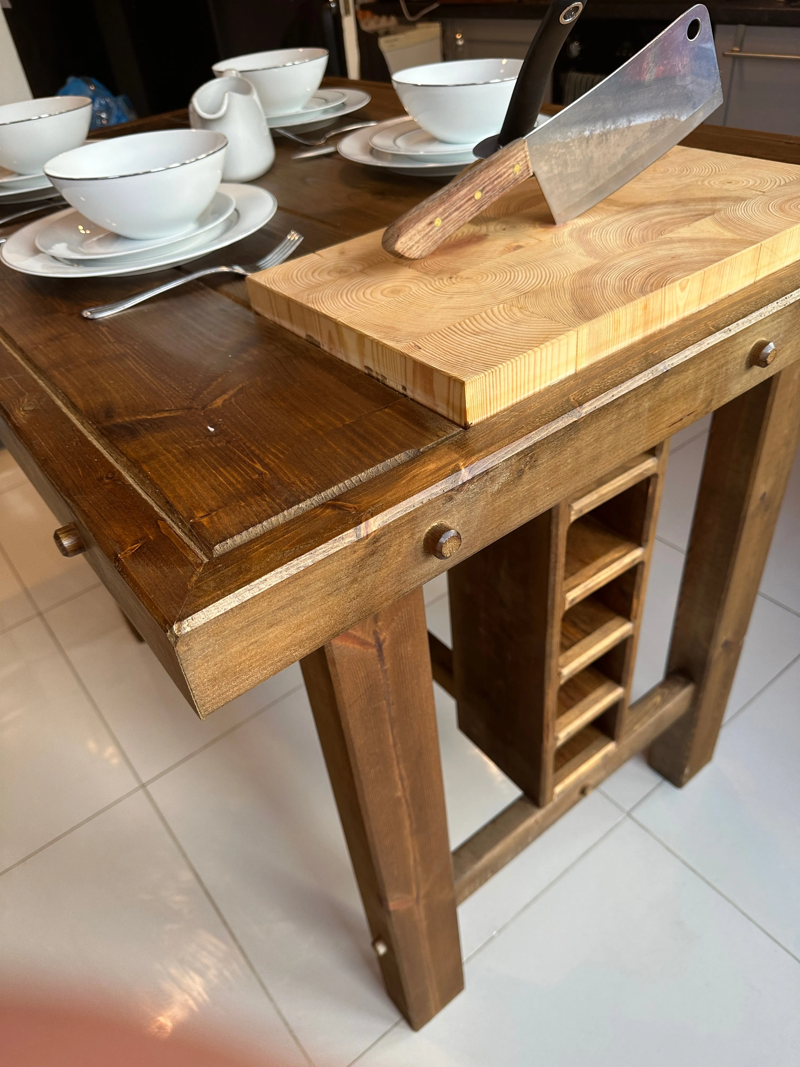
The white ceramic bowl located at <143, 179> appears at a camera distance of 31.7 inches.
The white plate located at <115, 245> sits 34.7 inches from the camera.
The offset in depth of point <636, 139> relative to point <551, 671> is -7.9 inches.
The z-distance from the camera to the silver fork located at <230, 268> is 34.1 inches.
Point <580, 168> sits 30.4 inches from the camera.
